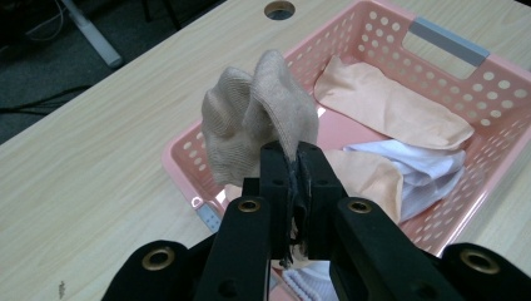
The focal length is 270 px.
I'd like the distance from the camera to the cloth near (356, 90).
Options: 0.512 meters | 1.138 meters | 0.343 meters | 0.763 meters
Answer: 0.343 meters
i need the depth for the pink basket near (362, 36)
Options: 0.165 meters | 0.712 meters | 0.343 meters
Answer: 0.343 meters
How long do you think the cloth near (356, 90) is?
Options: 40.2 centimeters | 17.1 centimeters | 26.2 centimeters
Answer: 17.1 centimeters
